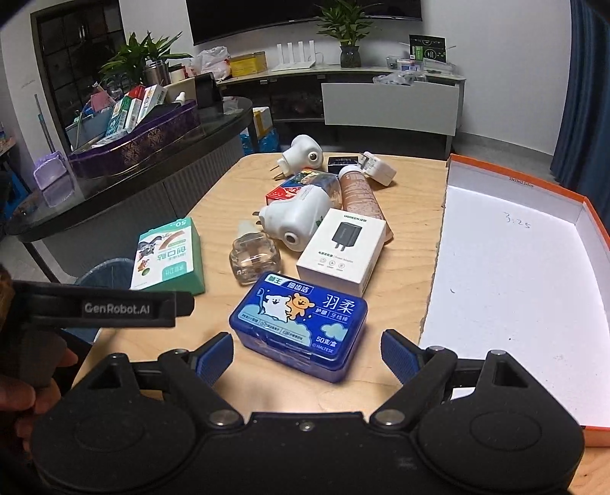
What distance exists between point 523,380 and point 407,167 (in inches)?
16.54

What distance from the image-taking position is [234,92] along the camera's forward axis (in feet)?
4.391

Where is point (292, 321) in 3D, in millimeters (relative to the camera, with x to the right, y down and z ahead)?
(-9, 36, 185)

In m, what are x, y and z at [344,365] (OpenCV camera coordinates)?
(0.024, 0.063, 0.172)

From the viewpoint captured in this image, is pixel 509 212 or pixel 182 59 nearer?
pixel 509 212

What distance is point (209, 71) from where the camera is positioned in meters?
1.280

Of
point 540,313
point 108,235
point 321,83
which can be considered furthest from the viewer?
point 321,83

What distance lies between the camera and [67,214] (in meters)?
0.393

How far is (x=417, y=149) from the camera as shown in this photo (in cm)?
148.7

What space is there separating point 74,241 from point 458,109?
1.487m

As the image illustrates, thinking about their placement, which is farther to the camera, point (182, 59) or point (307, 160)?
point (182, 59)

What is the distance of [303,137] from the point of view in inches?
14.92

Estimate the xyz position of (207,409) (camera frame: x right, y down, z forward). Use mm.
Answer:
(-24, 34, 59)

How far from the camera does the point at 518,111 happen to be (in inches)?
44.97

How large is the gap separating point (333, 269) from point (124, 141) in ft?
1.439

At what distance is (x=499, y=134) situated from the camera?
1.308 metres

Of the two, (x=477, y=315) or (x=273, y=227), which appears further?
(x=273, y=227)

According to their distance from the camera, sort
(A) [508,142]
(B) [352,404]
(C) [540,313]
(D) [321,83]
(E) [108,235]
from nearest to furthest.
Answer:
(B) [352,404] < (C) [540,313] < (E) [108,235] < (D) [321,83] < (A) [508,142]

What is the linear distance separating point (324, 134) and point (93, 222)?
1.460 meters

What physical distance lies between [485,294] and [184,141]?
0.532 meters

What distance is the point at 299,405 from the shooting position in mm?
178

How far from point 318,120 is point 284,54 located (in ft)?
1.866

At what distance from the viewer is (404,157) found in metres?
0.451
